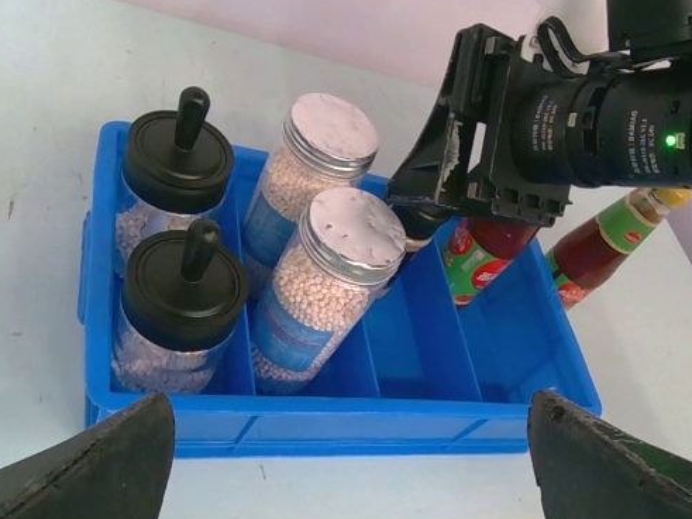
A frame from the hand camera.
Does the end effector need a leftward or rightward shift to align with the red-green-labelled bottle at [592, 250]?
right
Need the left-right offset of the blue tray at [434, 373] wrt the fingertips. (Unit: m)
0.063 to the right
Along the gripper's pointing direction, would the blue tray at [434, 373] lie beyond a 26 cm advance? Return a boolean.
False
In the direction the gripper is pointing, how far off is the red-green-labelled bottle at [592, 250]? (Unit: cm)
28.4
